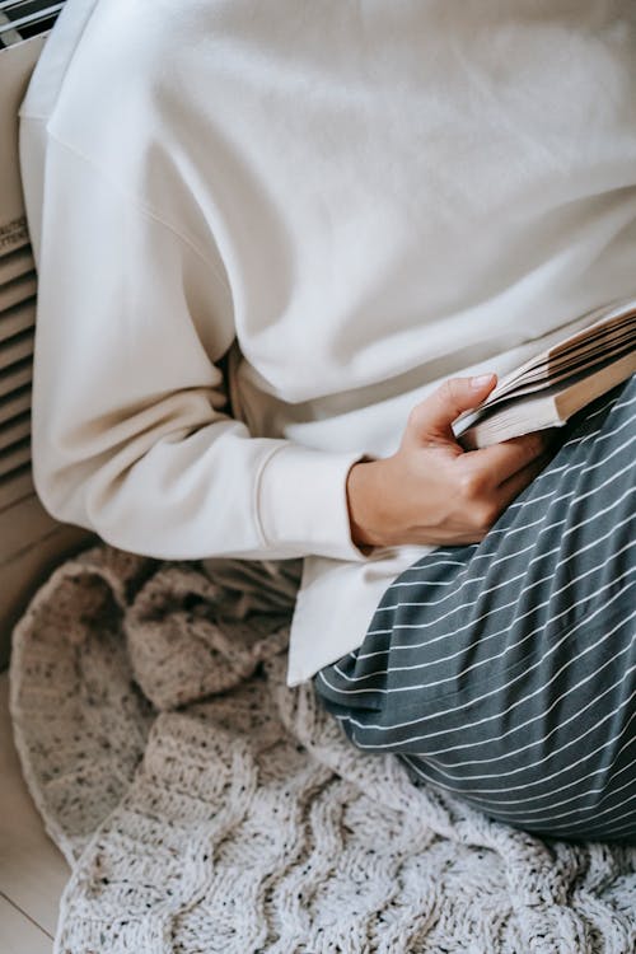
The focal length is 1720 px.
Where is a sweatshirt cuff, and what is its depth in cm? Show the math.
Location: (307, 503)
Edge pixels: (291, 444), (321, 555)
Size in pixels = √((321 - 291)² + (555 - 444)²) = 115 px
True size ≈ 8.5 cm
Distance from the camera = focal length · true size / size in pixels = 1720 · 8.5 / 115 = 127.1 cm
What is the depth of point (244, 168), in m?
1.209
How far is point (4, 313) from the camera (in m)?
1.374
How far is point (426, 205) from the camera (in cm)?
121.4
